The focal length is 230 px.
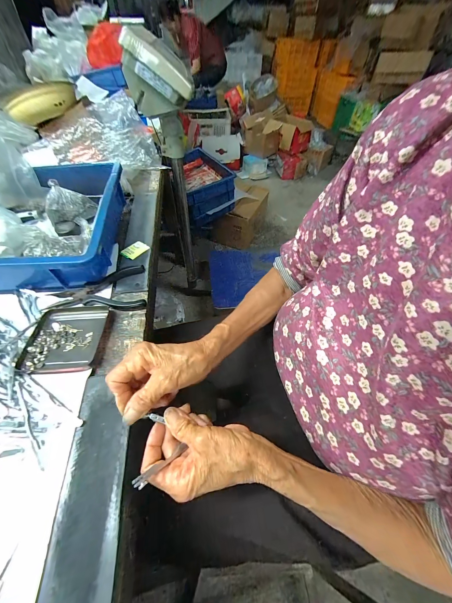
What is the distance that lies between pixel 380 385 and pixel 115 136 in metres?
0.820

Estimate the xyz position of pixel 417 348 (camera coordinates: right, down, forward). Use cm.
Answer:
(13.6, 3.4, 16.3)

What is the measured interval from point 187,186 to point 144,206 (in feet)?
2.823

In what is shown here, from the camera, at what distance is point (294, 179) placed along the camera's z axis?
2247 mm

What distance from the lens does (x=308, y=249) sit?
29.3 cm

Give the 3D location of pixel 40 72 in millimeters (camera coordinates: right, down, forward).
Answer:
(-1189, -1469, 1476)

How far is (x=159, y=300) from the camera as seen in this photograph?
1.187 metres

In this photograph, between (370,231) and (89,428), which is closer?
(370,231)

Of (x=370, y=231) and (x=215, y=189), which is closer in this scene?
(x=370, y=231)

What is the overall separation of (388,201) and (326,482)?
0.257 m

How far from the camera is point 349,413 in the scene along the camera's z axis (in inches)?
8.60

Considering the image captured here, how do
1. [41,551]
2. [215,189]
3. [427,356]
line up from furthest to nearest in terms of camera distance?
[215,189] → [41,551] → [427,356]

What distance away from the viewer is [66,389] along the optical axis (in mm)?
273

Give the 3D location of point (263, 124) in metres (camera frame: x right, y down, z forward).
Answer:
(0.348, -1.650, 2.143)

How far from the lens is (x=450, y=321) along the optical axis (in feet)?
0.481

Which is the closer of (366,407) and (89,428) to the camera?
(366,407)

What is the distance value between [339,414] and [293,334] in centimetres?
9.4

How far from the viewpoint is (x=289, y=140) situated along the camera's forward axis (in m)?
2.081

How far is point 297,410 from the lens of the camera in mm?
267

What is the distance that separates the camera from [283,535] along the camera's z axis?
11.60 inches

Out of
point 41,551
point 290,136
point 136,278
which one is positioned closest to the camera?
point 41,551

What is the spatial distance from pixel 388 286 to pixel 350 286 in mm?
44

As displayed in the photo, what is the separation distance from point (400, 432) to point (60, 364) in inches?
14.63
